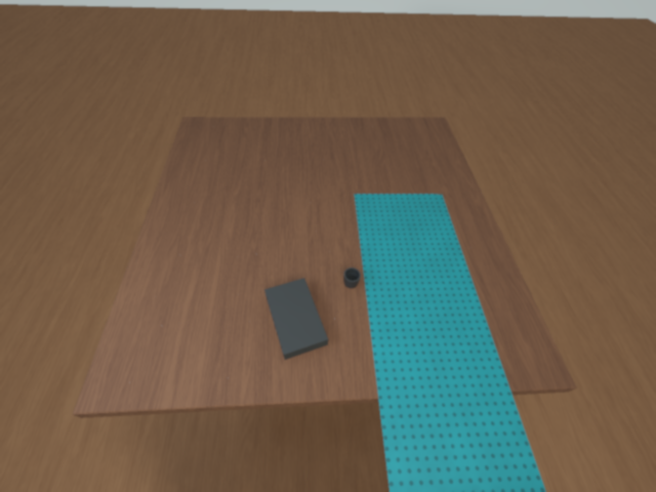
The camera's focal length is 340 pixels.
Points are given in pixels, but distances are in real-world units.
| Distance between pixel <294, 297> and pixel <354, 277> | 135 mm |
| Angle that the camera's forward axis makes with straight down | 38 deg |
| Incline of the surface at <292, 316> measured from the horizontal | 0 deg |
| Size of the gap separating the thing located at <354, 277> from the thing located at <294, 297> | 75 mm |
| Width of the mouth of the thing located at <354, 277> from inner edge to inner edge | 29 mm |
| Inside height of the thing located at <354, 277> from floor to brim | 22 mm |
